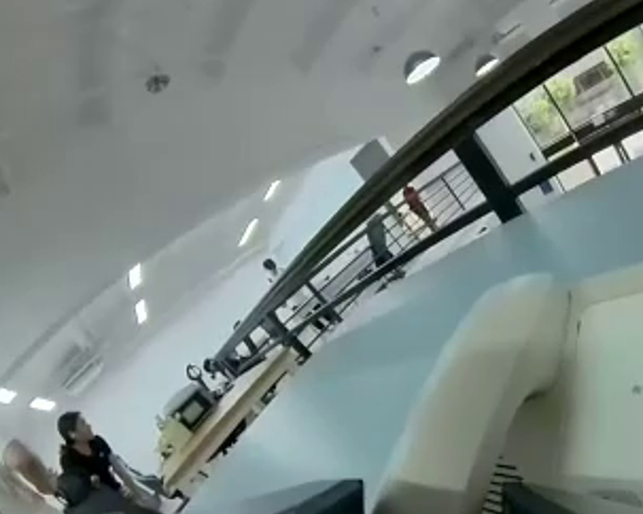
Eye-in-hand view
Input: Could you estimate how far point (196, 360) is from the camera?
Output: That's 6.5 metres.
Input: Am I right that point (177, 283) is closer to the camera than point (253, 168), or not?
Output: No
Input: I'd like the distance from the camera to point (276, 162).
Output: Roughly 4.5 metres from the viewpoint.
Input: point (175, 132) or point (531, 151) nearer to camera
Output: Point (175, 132) is in front.
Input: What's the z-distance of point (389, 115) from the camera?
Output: It's about 5.7 metres away.
